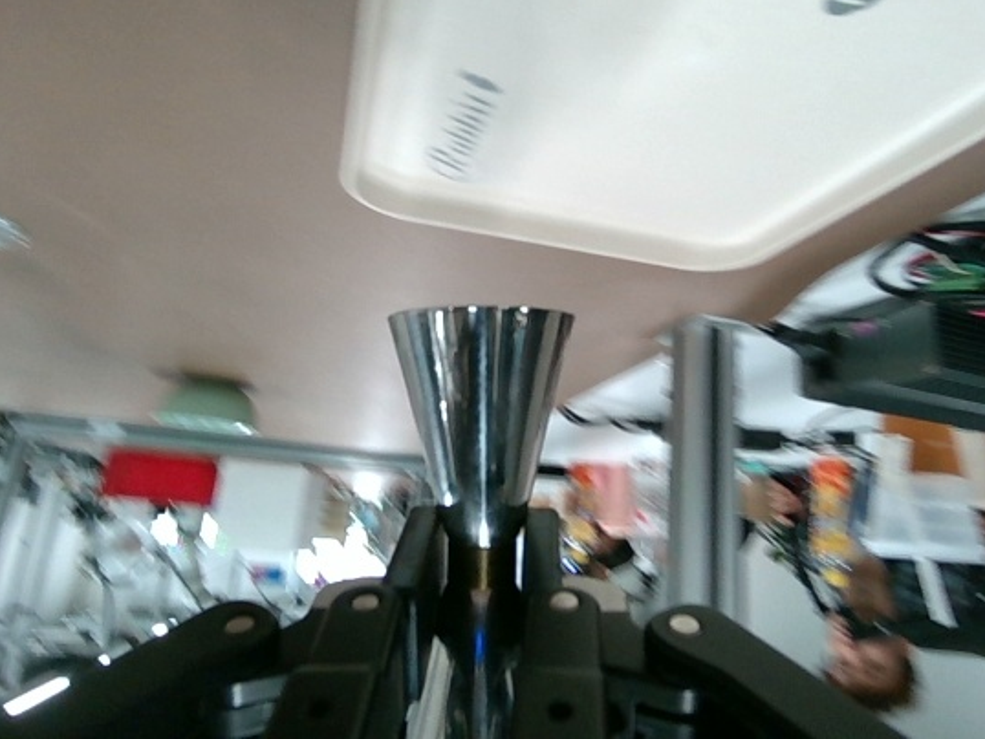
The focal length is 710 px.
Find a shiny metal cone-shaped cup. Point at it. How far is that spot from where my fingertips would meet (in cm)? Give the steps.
Where the fingertips would meet: at (481, 575), depth ≈ 16.4 cm
Shiny metal cone-shaped cup: at (480, 364), depth ≈ 14.0 cm
Ahead = object depth - fingertip depth = 14.0 - 16.4 = -2.4 cm
Right of the fingertips ≈ 0.1 cm
Down from the fingertips ≈ -5.1 cm
Total distance = √(ahead² + right² + down²) = √((-2.4)² + 0.1² + (-5.1)²) = 5.6 cm
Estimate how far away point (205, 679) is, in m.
0.10
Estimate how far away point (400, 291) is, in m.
0.53
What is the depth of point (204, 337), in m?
0.71
